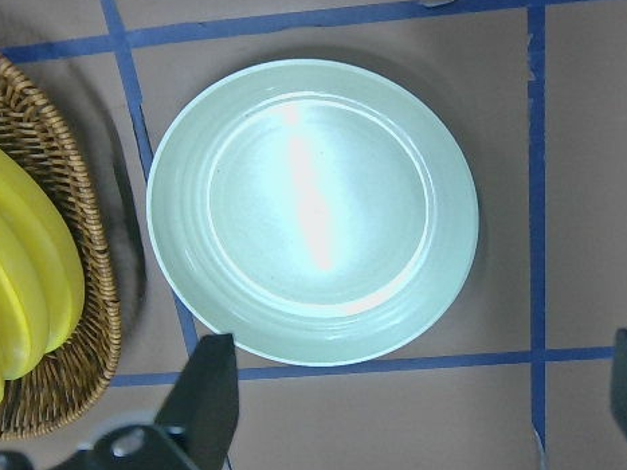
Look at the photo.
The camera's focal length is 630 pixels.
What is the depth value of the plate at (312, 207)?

38.9 centimeters

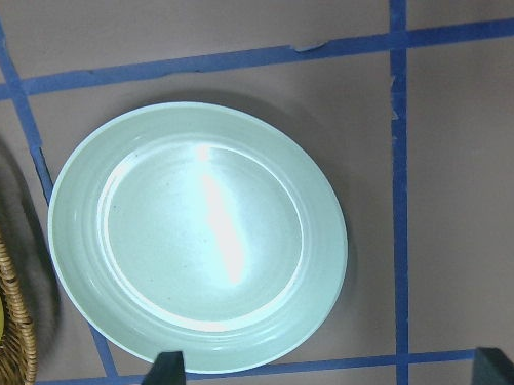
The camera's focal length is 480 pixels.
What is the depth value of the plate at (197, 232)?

33.2 centimeters

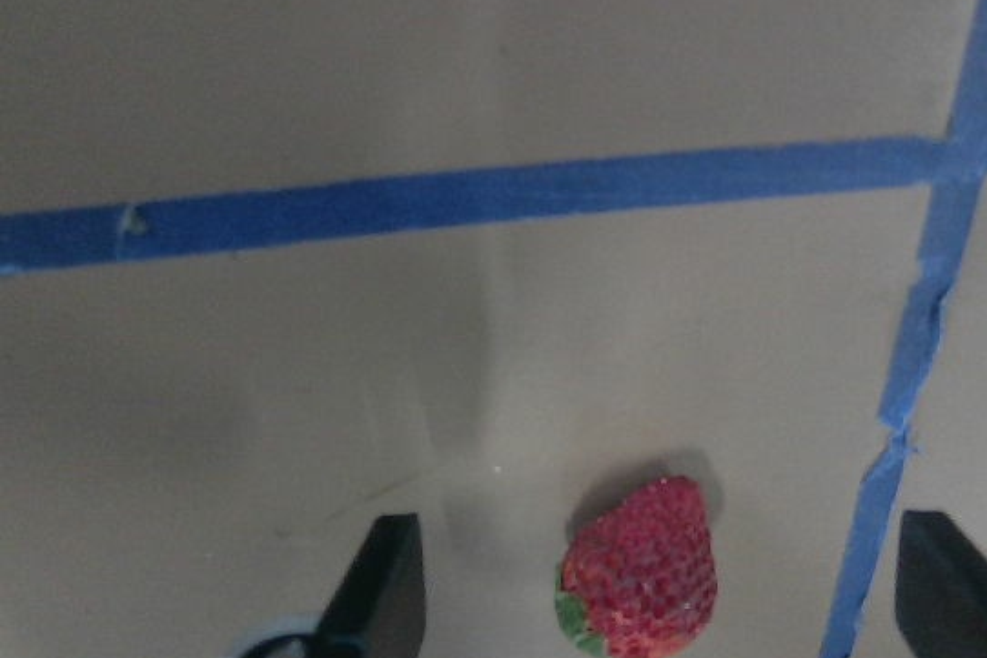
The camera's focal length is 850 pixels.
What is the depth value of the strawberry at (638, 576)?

16.3 centimeters

